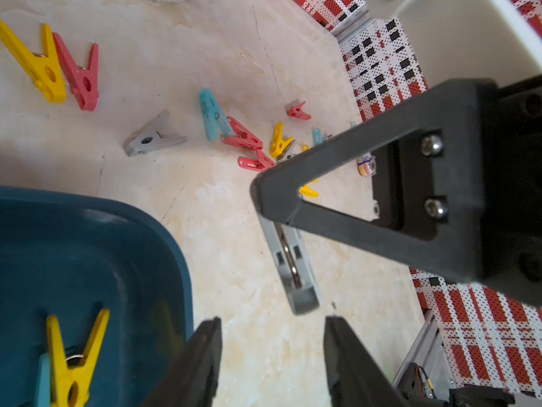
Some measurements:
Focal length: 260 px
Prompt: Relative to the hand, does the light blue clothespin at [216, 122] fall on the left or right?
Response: left

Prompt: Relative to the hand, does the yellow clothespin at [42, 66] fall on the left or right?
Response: left

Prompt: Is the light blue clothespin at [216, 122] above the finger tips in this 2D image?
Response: Yes.

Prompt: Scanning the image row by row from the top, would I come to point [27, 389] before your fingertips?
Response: No.

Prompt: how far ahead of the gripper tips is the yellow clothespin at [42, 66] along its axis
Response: It's 130 millimeters.

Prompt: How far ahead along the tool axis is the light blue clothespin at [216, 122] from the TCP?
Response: 224 millimeters.

